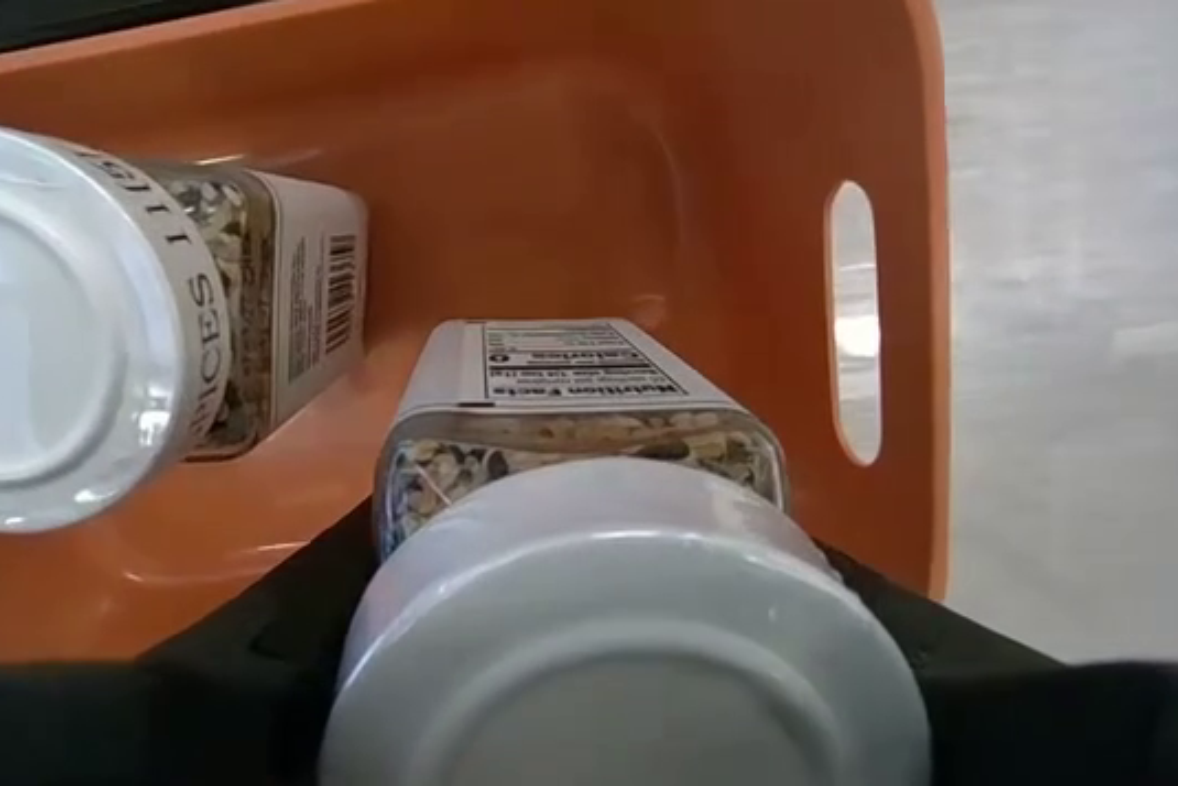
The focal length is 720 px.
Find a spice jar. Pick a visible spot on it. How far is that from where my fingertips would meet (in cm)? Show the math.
Where the fingertips would meet: at (557, 527), depth ≈ 11.0 cm
Spice jar: at (538, 395), depth ≈ 9.0 cm
Forward = object depth - fingertip depth = 9.0 - 11.0 = -2.0 cm
Right of the fingertips ≈ -0.4 cm
Down from the fingertips ≈ -2.0 cm
Distance = √(forward² + right² + down²) = √((-2.0)² + (-0.4)² + (-2.0)²) = 2.9 cm
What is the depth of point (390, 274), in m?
0.18
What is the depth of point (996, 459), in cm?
18.8
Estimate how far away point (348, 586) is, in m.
0.07
